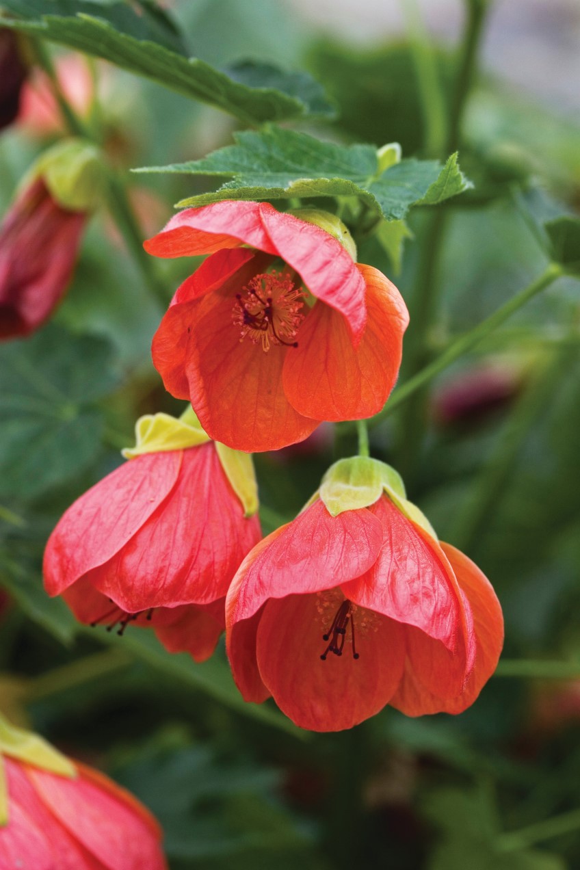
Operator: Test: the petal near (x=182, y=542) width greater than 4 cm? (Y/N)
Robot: N
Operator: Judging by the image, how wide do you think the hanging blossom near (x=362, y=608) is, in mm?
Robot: about 49 mm
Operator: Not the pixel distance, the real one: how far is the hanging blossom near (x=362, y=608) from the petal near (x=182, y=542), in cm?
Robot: about 3.6 cm
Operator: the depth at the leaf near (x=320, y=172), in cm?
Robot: about 24.9 cm
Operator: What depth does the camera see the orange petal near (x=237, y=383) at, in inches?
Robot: about 9.7 in
